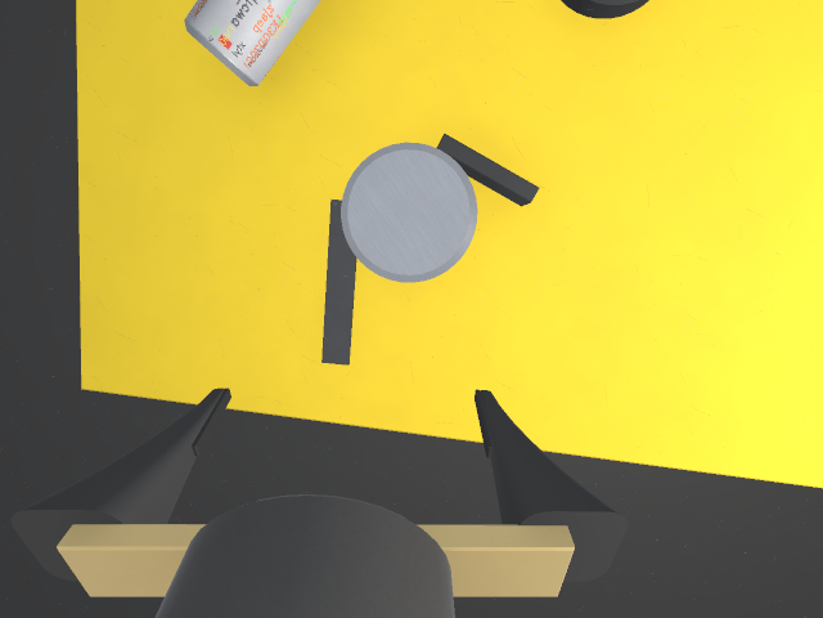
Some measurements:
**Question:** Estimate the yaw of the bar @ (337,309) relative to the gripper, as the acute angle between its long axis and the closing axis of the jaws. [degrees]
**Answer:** 85

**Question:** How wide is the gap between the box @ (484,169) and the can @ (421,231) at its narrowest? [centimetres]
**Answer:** 1.6

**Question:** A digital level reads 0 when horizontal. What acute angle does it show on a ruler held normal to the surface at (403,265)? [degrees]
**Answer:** 90

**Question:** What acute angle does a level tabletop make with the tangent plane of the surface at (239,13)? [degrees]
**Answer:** 21

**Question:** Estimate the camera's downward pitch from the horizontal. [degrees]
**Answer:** 80

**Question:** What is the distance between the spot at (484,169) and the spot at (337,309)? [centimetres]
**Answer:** 15.0

